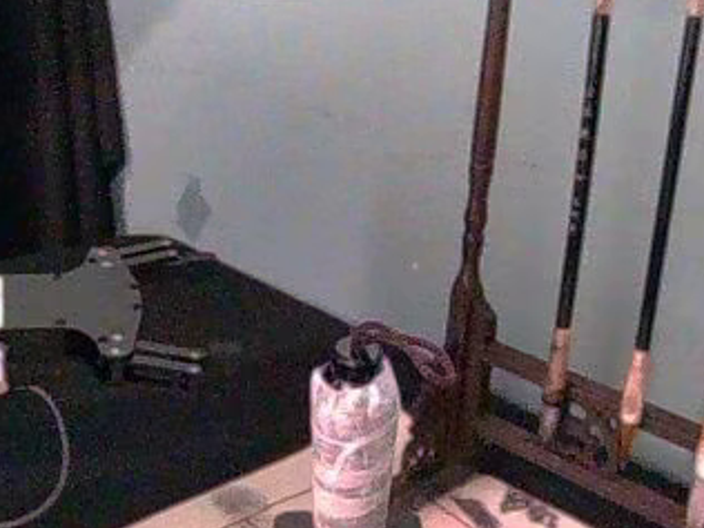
the spot at (81, 134) depth estimate (centimeters): 102.8
distance from camera to the spot at (446, 404) (centimeters): 51.6
front-most of the spot at (74, 386), the spot at (92, 268): spot at (92, 268)
